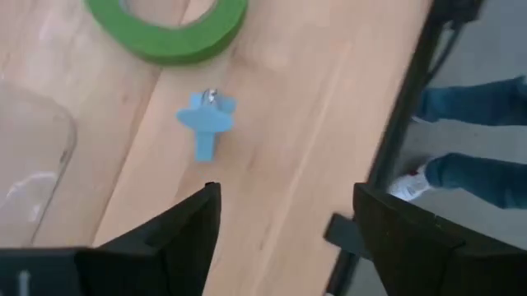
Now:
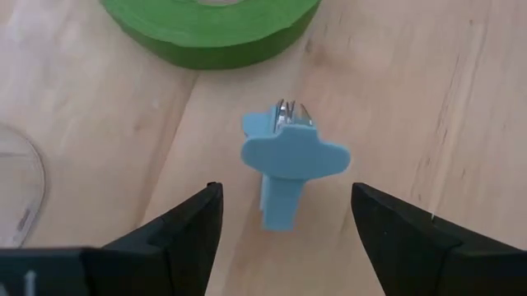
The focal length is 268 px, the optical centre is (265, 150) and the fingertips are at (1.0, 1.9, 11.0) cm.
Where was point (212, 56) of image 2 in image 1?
[168, 59]
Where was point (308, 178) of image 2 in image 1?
[214, 133]
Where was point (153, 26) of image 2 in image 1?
[132, 42]
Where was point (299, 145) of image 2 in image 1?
[207, 115]
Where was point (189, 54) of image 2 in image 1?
[155, 58]
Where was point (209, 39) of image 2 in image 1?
[165, 51]
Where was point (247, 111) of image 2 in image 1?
[193, 92]
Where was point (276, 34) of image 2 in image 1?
[203, 49]
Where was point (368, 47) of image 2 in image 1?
[273, 53]
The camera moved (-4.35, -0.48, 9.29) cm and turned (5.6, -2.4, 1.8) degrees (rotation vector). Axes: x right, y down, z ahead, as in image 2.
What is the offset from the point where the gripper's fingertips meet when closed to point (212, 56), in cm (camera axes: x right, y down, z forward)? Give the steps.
Match in image 1: (168, 59)
Lens distortion: small
Corrected for the turn = (168, 59) rotated by (-5.6, 2.4, -1.8) degrees = (181, 91)
Disparity in y = 91 - 56 = 35 px
Pixels from centre = 91 - 150 = -59 px
Depth = (focal length * move down - pixels from centre * move ahead) / disparity = (268 * (-0.48) - (-59) * 9.29) / 35 = (-128.64 - (-548.11)) / 35 = 419.47 / 35 = 12.0 cm
Right of the camera = (x - centre x) * depth / focal length = (212 - 265) * 12.0 / 268 = -2.4 cm
Down from the camera = (y - centre y) * depth / focal length = (56 - 150) * 12.0 / 268 = -4.2 cm
From the fingertips = (right, down, depth) - fingertips = (-2.4, -4.2, 12.0) - (1.0, 1.9, 11.0) = (-3.4, -6.1, 1.0) cm
Between the fingers? no
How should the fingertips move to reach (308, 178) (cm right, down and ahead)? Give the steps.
Match in image 1: (214, 133)
Lens distortion: small
Corrected for the turn = (214, 133) rotated by (-5.6, 2.4, -1.8) degrees = (226, 161)
Disparity in x = 226 - 308 = -82 px
Pixels from centre = 226 - 265 = -39 px
Depth = (focal length * move right - pixels from centre * move ahead) / disparity = (268 * (-4.35) - (-39) * 9.29) / (-82) = (-1165.8 - (-362.31)) / (-82) = -803.49 / (-82) = 9.8 cm
Right of the camera = (x - centre x) * depth / focal length = (308 - 265) * 9.8 / 268 = 1.6 cm
Down from the camera = (y - centre y) * depth / focal length = (178 - 150) * 9.8 / 268 = 1.0 cm
From the fingertips = (right, down, depth) - fingertips = (1.6, 1.0, 9.8) - (1.0, 1.9, 11.0) = (0.6, -0.9, -1.2) cm
Between the fingers? maybe
